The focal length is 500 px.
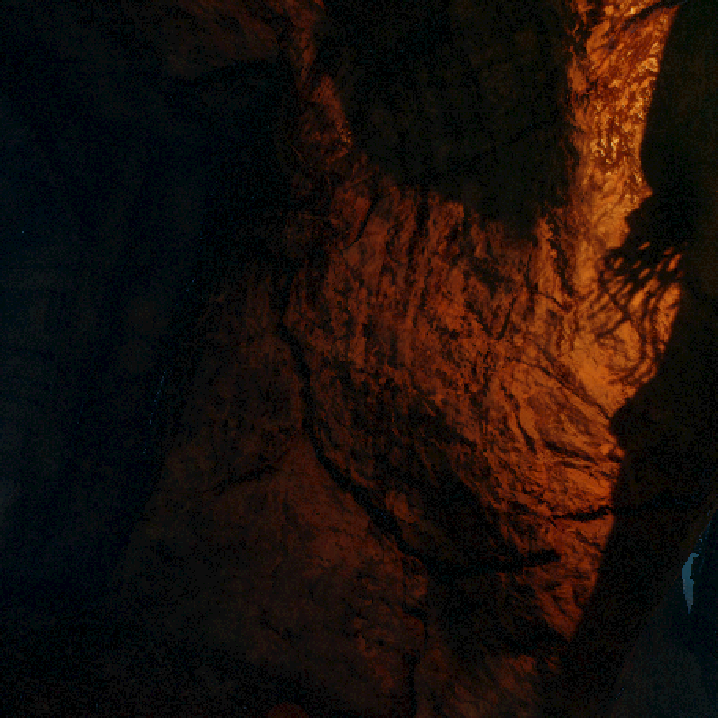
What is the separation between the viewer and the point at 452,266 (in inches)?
142

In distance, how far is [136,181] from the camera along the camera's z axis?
193 inches

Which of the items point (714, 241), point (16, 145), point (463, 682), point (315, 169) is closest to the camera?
point (714, 241)

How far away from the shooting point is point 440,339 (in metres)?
3.48

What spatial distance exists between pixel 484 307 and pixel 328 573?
7.11ft

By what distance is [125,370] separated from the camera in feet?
15.5

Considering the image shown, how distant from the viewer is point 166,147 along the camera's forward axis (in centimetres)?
526

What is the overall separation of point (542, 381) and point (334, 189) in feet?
7.18

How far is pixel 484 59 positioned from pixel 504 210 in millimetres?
900

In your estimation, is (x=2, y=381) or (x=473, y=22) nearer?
(x=473, y=22)

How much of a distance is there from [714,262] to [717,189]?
1.19 ft

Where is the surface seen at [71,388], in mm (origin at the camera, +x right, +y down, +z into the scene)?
(-2642, 269, 4410)

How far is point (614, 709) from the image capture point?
3.82 metres

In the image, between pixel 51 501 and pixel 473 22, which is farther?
pixel 51 501

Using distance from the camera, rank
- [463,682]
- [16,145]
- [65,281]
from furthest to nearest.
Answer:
1. [16,145]
2. [65,281]
3. [463,682]

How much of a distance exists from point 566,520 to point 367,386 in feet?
5.02

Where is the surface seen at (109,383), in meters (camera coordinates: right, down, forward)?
(-2.32, 0.23, 4.50)

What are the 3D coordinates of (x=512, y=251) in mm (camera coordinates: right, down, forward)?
(964, -668, 3409)

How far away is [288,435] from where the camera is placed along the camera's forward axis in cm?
393

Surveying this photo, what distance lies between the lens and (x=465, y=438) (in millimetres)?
3198

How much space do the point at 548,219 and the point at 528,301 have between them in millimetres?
490

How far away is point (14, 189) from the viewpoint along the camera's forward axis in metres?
5.86

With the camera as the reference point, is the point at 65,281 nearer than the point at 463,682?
No
